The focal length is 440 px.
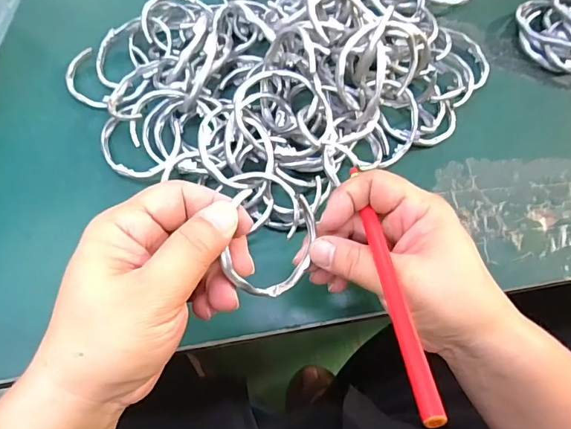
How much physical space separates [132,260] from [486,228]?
255 mm

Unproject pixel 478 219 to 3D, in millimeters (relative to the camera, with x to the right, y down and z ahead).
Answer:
(142, 5, 327)

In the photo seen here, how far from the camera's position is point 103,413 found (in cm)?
18.3

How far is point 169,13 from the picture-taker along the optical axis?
37.9 cm

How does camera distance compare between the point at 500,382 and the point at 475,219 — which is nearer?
the point at 500,382

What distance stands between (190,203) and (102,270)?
51 mm

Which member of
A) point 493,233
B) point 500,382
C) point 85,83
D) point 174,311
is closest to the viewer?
point 174,311

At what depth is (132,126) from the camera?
1.065 ft

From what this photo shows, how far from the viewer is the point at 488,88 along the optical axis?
0.375 meters

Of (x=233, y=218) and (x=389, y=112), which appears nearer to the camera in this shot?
(x=233, y=218)

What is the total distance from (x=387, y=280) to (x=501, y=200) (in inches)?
6.78

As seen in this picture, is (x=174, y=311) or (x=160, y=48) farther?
(x=160, y=48)

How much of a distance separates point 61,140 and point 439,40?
309mm

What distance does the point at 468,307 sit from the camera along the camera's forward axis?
0.723 ft

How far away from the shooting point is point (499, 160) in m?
0.350

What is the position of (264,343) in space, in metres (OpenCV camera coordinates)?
(-0.047, 0.283, 0.932)

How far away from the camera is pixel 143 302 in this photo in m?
0.170

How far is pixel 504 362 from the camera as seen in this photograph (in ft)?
0.732

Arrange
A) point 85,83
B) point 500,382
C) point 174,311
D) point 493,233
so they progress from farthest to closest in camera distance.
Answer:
point 85,83 → point 493,233 → point 500,382 → point 174,311

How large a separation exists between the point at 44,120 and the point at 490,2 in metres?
0.398

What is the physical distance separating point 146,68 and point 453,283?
27.7 centimetres

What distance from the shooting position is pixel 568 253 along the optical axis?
1.055 ft

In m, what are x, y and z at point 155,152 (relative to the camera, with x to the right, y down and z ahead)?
(-0.097, -0.045, 0.327)
